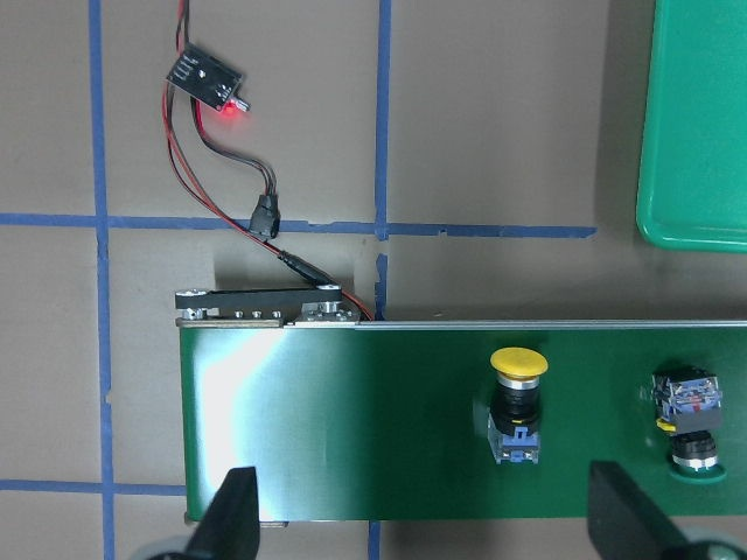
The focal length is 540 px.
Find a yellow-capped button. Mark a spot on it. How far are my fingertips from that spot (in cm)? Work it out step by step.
Where the fingertips would meet: pixel (418, 476), depth ≈ 16.0 cm
Yellow-capped button: pixel (517, 362), depth ≈ 39.4 cm
Ahead = object depth - fingertip depth = 39.4 - 16.0 = 23.4 cm
Right of the fingertips ≈ 9.0 cm
Down from the fingertips ≈ 0.1 cm
Total distance = √(ahead² + right² + down²) = √(23.4² + 9.0² + 0.1²) = 25.1 cm
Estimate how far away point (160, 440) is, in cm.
48.3
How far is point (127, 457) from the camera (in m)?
0.485
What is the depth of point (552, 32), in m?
0.451
